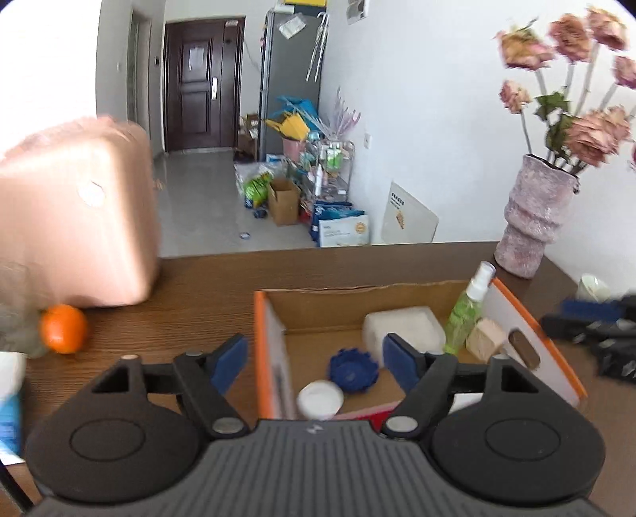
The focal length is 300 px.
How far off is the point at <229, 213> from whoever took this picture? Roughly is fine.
237cm
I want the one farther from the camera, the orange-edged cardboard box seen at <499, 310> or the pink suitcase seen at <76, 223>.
the orange-edged cardboard box
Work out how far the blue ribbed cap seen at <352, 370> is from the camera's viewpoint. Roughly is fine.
30cm
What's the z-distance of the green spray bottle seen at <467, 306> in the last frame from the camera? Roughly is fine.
31cm
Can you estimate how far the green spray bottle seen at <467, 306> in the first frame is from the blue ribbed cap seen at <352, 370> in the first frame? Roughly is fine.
15cm
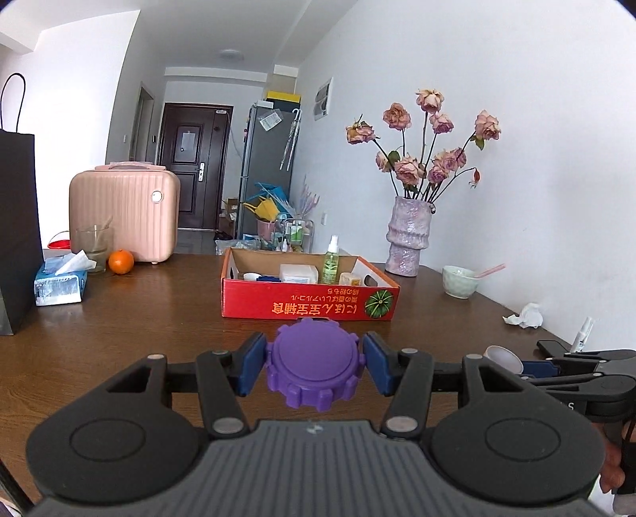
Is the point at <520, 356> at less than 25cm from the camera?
nope
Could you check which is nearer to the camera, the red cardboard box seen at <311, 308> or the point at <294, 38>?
the red cardboard box seen at <311, 308>
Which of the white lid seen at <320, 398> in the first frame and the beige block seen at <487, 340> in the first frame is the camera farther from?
the beige block
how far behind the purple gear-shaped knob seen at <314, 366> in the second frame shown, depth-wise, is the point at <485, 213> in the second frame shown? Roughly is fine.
70cm
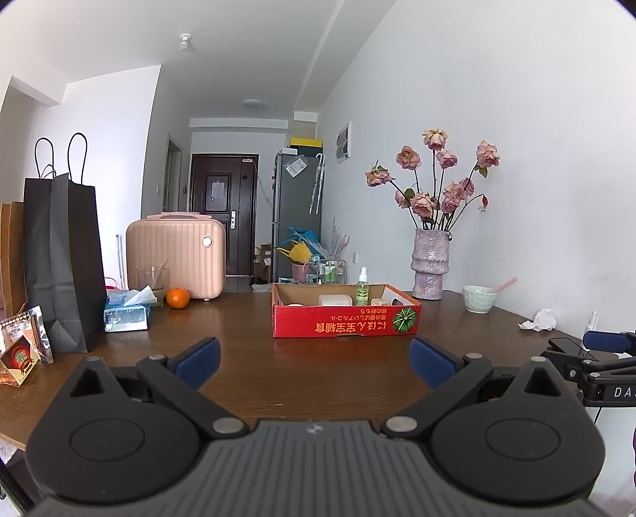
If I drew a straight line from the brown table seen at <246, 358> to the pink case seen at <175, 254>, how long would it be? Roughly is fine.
44cm
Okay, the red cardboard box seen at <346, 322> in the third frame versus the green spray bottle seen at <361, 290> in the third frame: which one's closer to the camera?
the red cardboard box
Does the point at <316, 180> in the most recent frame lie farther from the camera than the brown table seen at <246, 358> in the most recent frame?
yep
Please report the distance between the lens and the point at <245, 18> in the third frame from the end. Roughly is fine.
307cm
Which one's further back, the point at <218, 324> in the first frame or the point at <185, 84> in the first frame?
the point at <185, 84> in the first frame
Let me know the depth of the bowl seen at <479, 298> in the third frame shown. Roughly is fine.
79cm
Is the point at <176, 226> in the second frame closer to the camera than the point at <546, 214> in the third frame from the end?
nope
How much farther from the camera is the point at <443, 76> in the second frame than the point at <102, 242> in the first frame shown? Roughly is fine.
66cm
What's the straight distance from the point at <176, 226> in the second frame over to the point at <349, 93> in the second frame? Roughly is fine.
172cm
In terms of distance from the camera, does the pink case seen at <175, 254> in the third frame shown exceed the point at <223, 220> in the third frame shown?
nope
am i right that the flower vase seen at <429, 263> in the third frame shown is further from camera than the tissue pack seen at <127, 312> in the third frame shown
yep
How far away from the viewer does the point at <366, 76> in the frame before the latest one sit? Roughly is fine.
161cm
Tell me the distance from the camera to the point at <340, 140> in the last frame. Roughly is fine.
270cm
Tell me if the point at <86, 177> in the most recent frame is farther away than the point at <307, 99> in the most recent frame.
nope
